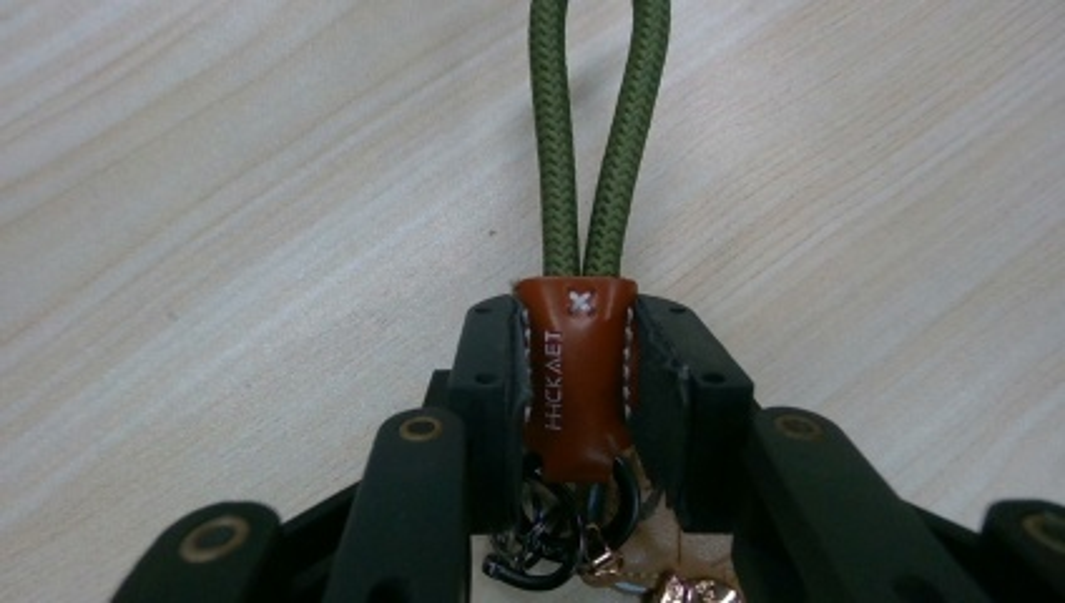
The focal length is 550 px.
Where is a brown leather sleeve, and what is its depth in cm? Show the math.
Location: (578, 307)
Endpoints: (576, 277), (576, 481)
Apparent span = 481 − 277 = 204 px
Actual span ≈ 3.3 cm
Distance from the camera = focal length × actual span / apparent span = 550 × 3.3 / 204 = 8.9 cm
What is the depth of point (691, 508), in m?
0.07
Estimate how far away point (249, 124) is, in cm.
13.1
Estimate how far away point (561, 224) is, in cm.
8.7
